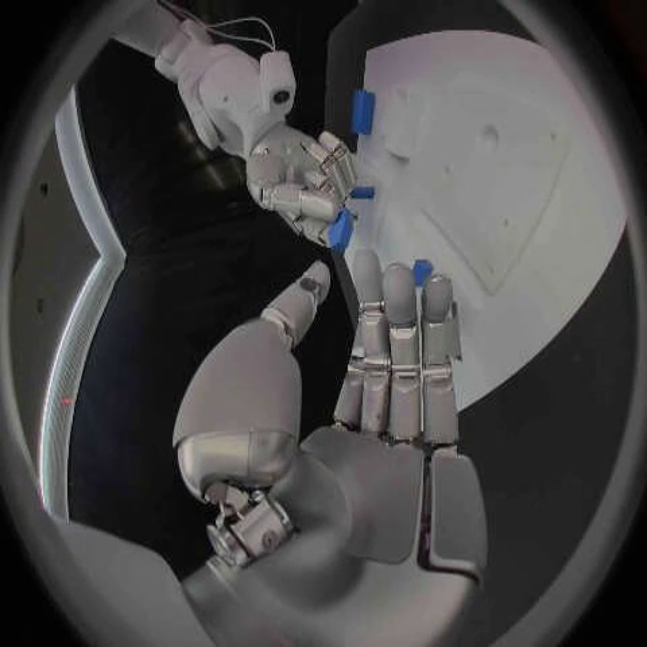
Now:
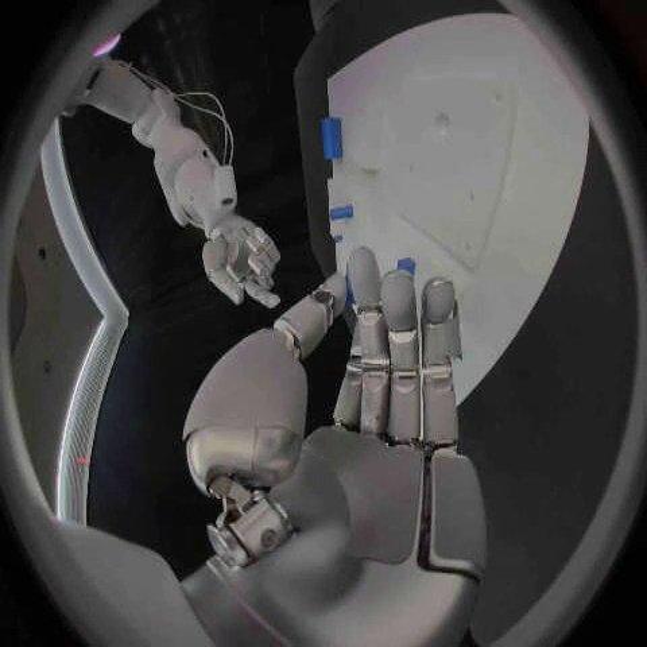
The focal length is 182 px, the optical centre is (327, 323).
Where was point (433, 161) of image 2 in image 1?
[472, 171]
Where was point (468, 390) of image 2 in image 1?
[462, 406]
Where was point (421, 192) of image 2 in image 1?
[453, 197]
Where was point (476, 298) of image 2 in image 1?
[489, 322]
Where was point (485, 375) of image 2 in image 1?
[482, 397]
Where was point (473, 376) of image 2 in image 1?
[470, 395]
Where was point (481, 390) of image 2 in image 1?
[475, 410]
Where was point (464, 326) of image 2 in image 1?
[471, 345]
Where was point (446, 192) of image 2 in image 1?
[480, 207]
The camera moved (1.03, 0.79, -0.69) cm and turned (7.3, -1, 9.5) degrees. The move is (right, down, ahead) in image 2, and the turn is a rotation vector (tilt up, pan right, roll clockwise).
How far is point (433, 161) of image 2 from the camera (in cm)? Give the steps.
Match in image 1: (472, 171)
Lens distortion: too large to triangulate
Estimated depth ≈ 10.7 cm
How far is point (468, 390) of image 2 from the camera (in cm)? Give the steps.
Match in image 1: (462, 406)
Lens distortion: too large to triangulate
Estimated depth ≈ 13.5 cm
